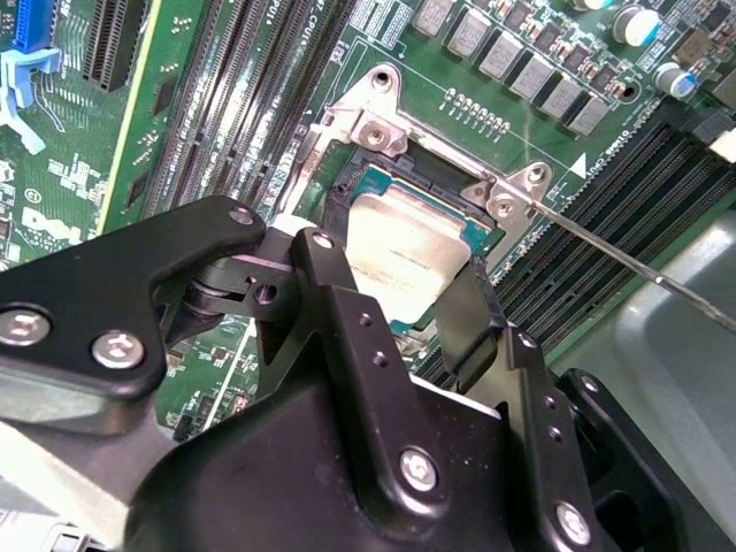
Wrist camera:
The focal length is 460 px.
Question: need distance the thin locking lever seen at x=610, y=252 to pixel x=346, y=59
Answer: 8.5 cm

Question: Is pixel x=277, y=392 more remote from the camera than pixel x=292, y=275?
Answer: No

Question: What depth would a depth sensor at the camera report for the thin locking lever seen at x=610, y=252?
Answer: 11.4 cm

Question: distance the cpu seen at x=413, y=246 and pixel x=500, y=156
Answer: 3.8 cm

